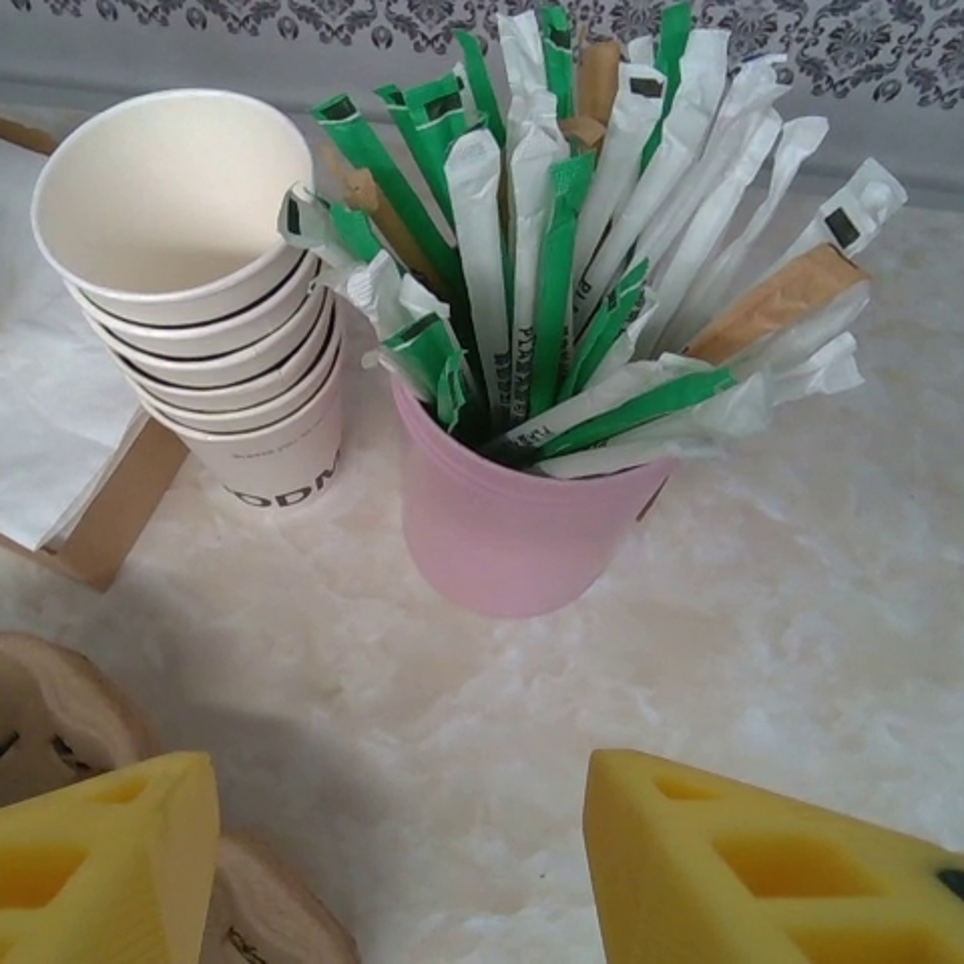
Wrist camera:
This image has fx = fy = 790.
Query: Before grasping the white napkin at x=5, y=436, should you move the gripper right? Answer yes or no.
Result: no
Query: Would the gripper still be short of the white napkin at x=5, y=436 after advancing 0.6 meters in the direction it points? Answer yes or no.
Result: no
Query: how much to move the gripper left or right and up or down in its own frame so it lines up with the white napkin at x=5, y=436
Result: left 0.185 meters and down 0.067 meters
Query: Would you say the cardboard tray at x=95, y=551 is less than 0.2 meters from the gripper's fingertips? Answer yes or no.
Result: no
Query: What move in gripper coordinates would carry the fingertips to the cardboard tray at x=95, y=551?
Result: left 0.140 meters, down 0.113 meters and forward 0.251 meters
